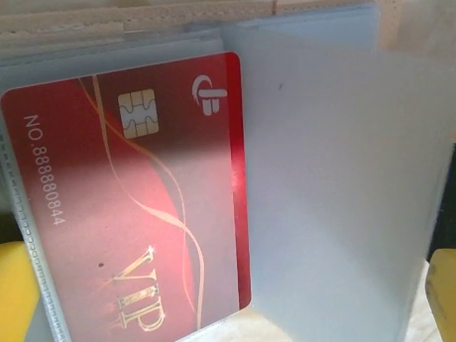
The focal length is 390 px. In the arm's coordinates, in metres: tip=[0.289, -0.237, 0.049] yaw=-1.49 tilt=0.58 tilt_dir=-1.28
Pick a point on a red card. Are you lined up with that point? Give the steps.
Red card: at (133, 200)
Spot straight below the gripper: (197, 226)
Offset right in the picture ≈ -0.017 m
Offset up in the picture ≈ 0.012 m
Picture right, in the arm's axes = (cos(yaw), sin(yaw)) = (cos(-1.49), sin(-1.49)) = (0.081, -0.997)
Picture up, in the arm's axes = (-sin(yaw), cos(yaw)) = (0.997, 0.081)
Move = offset right × picture right + offset up × picture up = -0.017 × (0.081, -0.997) + 0.012 × (0.997, 0.081) = (0.011, 0.018) m
Target = tip + move = (0.289, -0.237) + (0.011, 0.018) = (0.300, -0.219) m
Length of the move = √(0.011² + 0.018²) = 0.021 m
Lined up (within 0.02 m)? 0.021 ≥ 0.02, so no
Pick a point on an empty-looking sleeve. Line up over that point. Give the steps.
Empty-looking sleeve: at (348, 179)
Spot straight below the gripper: (197, 226)
Offset right in the picture ≈ 0.025 m
Offset up in the picture ≈ 0.021 m
Picture right, in the arm's axes = (cos(yaw), sin(yaw)) = (cos(-1.49), sin(-1.49)) = (0.081, -0.997)
Picture up, in the arm's axes = (-sin(yaw), cos(yaw)) = (0.997, 0.081)
Move = offset right × picture right + offset up × picture up = 0.025 × (0.081, -0.997) + 0.021 × (0.997, 0.081) = (0.023, -0.023) m
Target = tip + move = (0.289, -0.237) + (0.023, -0.023) = (0.312, -0.260) m
Length of the move = √(0.023² + (-0.023)²) = 0.033 m
Lined up before the move (within 0.02 m)? 0.033 ≥ 0.02, so no
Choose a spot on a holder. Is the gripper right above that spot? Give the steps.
Holder: at (69, 21)
Spot straight below the gripper: (197, 226)
Offset right in the picture ≈ -0.024 m
Offset up in the picture ≈ 0.055 m
Picture right, in the arm's axes = (cos(yaw), sin(yaw)) = (cos(-1.49), sin(-1.49)) = (0.081, -0.997)
Picture up, in the arm's axes = (-sin(yaw), cos(yaw)) = (0.997, 0.081)
Move = offset right × picture right + offset up × picture up = -0.024 × (0.081, -0.997) + 0.055 × (0.997, 0.081) = (0.053, 0.028) m
Target = tip + move = (0.289, -0.237) + (0.053, 0.028) = (0.342, -0.209) m
Length of the move = √(0.053² + 0.028²) = 0.060 m
Lined up (within 0.02 m)? 0.060 ≥ 0.02, so no
